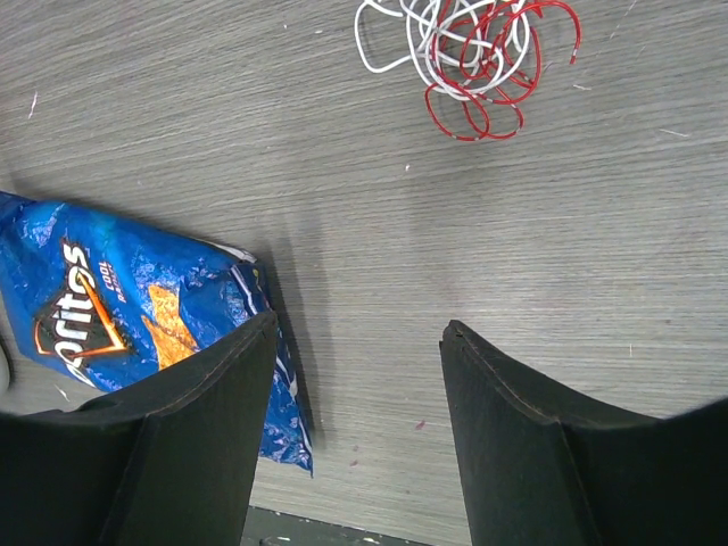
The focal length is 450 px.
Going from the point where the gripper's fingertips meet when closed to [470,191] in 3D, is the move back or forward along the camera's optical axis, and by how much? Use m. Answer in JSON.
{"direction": "forward", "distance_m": 0.098}

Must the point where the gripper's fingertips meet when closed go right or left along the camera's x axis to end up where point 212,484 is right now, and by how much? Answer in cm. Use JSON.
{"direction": "left", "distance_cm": 2.8}

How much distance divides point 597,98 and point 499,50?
0.172ft

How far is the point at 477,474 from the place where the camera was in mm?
101

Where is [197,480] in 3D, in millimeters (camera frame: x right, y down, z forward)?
(-31, 38, 81)

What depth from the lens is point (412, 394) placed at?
306 mm

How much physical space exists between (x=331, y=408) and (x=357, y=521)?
11.0cm

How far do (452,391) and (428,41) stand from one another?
175 mm

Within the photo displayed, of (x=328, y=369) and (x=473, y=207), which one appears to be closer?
(x=473, y=207)

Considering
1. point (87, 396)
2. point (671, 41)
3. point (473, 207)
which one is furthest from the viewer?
point (87, 396)

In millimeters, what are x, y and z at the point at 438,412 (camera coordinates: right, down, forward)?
(50, 95, 303)

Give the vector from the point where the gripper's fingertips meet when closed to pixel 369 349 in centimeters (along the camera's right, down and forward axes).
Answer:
(0.5, 3.5, 15.7)

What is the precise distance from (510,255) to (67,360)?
1.147 feet

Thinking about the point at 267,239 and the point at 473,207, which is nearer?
the point at 473,207

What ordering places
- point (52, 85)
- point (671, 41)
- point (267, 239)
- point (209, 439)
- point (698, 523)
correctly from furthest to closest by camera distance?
point (52, 85) → point (267, 239) → point (671, 41) → point (209, 439) → point (698, 523)

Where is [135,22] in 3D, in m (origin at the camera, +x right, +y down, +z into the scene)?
(-0.151, -0.164, 0.289)

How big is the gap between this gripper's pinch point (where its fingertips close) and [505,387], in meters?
0.069

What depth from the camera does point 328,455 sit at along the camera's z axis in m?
0.354

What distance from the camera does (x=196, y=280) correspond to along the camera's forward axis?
12.06 inches

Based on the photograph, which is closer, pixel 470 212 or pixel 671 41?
pixel 671 41

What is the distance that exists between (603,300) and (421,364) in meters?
0.117

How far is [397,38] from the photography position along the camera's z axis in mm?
235

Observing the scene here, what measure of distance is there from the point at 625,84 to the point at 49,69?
383 millimetres

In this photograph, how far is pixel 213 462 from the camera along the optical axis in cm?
8.9

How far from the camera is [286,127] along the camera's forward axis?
0.903 ft

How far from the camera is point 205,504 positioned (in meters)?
0.086

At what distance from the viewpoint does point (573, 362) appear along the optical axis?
0.845 feet
